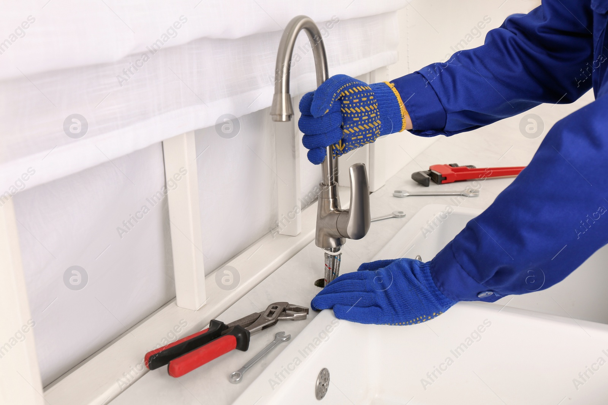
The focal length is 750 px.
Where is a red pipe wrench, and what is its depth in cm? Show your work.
Pixel: (461, 173)
Edges: (412, 175), (524, 167)
Apparent span = sqrt((524 - 412)^2 + (175 - 167)^2) = 112 px
Physical span: about 23.1 cm
Depth = focal length * physical span / apparent span = 750 * 23.1 / 112 = 154.7 cm
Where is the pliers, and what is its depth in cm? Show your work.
Pixel: (219, 339)
Edges: (149, 368), (304, 307)
Apparent span = sqrt((304 - 149)^2 + (368 - 307)^2) = 167 px
Physical span: about 20.2 cm
Depth = focal length * physical span / apparent span = 750 * 20.2 / 167 = 90.7 cm
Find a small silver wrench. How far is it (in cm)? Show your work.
Pixel: (438, 192)
Edges: (393, 193), (478, 192)
Apparent span = sqrt((478 - 393)^2 + (193 - 192)^2) = 85 px
Physical span: about 16.6 cm
Depth = focal length * physical span / apparent span = 750 * 16.6 / 85 = 146.5 cm
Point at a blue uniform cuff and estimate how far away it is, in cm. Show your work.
Pixel: (458, 279)
Edges: (432, 260), (493, 301)
Apparent span = sqrt((493 - 432)^2 + (301 - 260)^2) = 73 px
Physical span: about 9.3 cm
Depth = focal length * physical span / apparent span = 750 * 9.3 / 73 = 95.5 cm
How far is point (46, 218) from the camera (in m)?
0.85
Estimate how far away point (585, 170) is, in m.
0.83
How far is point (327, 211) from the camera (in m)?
1.03
